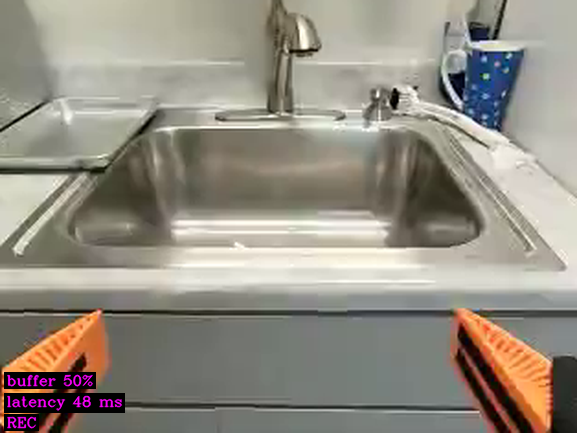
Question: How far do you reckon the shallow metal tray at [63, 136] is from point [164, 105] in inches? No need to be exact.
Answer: 9in

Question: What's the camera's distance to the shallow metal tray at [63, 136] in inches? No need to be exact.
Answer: 31in

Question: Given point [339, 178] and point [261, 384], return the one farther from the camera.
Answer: Point [339, 178]

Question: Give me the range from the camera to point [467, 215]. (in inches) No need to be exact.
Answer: 23in

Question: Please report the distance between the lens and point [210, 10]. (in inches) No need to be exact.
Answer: 35in

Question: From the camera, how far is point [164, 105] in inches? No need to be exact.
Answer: 37in

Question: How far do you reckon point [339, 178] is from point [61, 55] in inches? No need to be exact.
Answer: 25in

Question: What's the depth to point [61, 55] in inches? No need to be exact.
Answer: 36in

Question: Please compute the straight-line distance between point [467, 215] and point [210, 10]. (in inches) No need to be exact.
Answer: 25in

